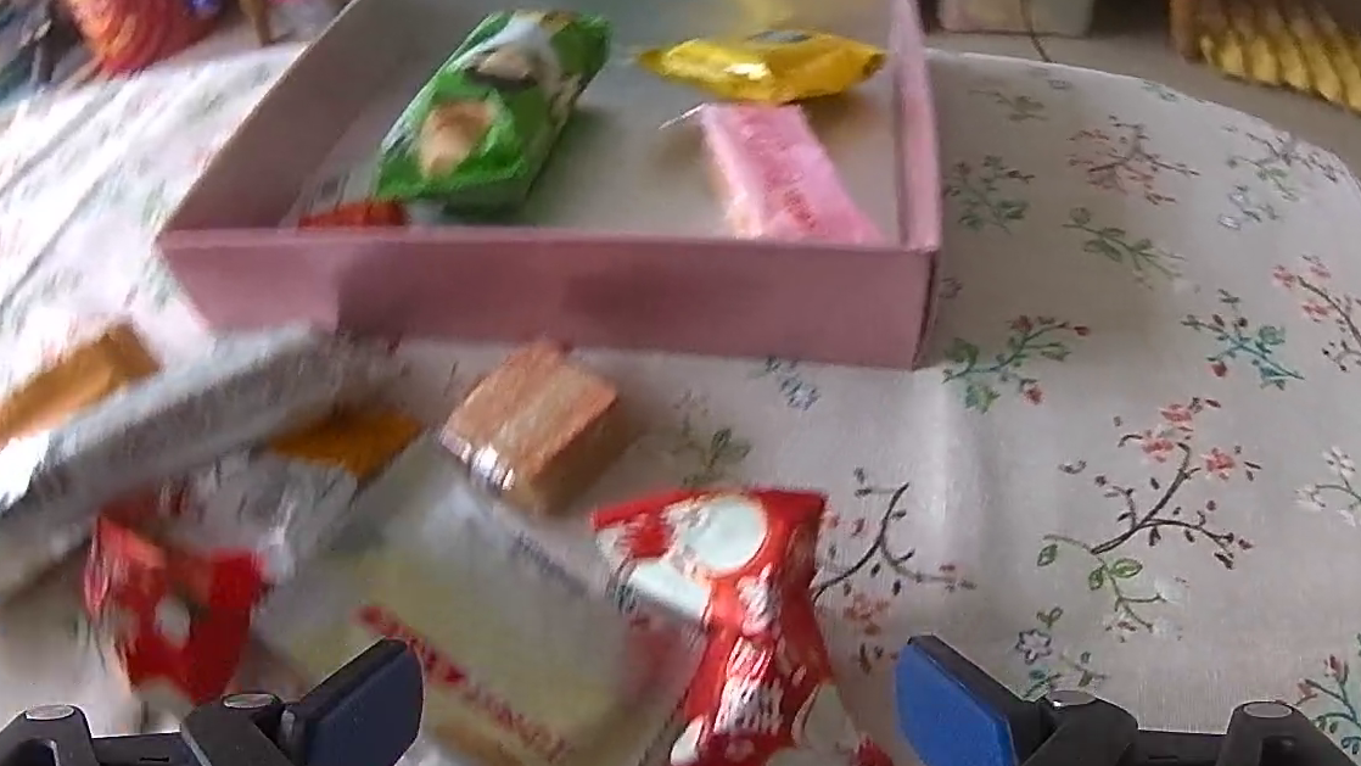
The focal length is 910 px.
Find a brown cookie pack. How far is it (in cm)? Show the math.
Pixel: (537, 440)
Edge pixels: (486, 375), (596, 478)
Apparent size = √((596 - 486)² + (478 - 375)²) = 151 px
Actual size ≈ 4.1 cm
Depth = focal length · actual size / apparent size = 910 · 4.1 / 151 = 24.7 cm
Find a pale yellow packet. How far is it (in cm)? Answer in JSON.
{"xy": [513, 665], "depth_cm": 18.9}
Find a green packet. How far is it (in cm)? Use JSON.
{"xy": [481, 116], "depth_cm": 29.6}
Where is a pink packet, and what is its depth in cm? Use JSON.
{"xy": [779, 177], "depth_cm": 27.5}
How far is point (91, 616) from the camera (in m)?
0.208
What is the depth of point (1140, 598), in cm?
20.1
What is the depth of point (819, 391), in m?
0.254
